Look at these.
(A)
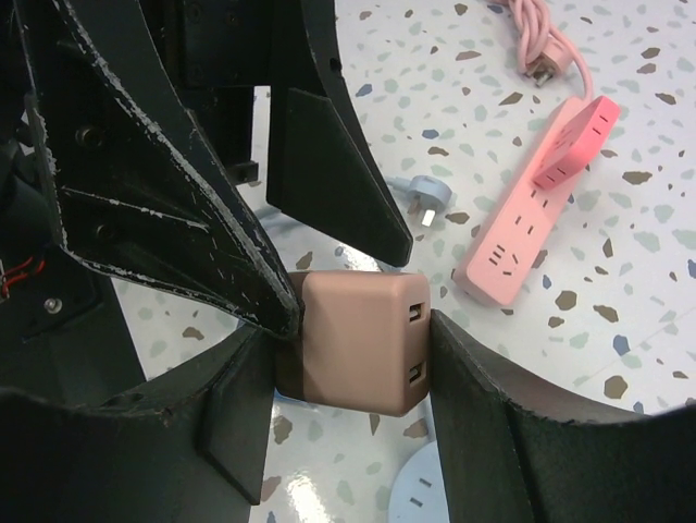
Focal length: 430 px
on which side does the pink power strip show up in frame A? Right
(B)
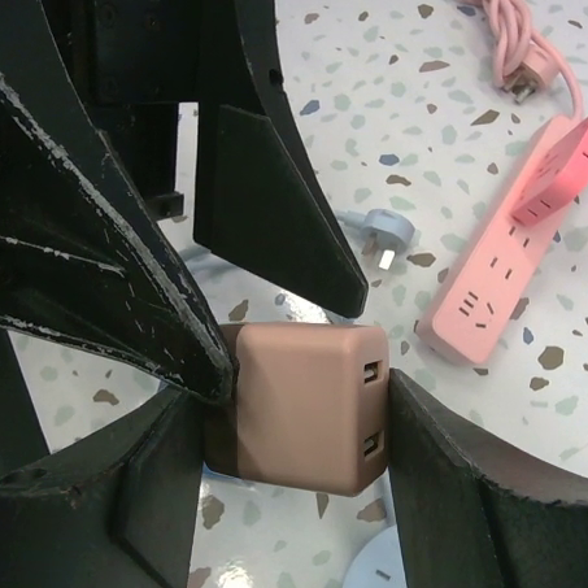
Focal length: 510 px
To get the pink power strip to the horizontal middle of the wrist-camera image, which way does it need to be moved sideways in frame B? Left
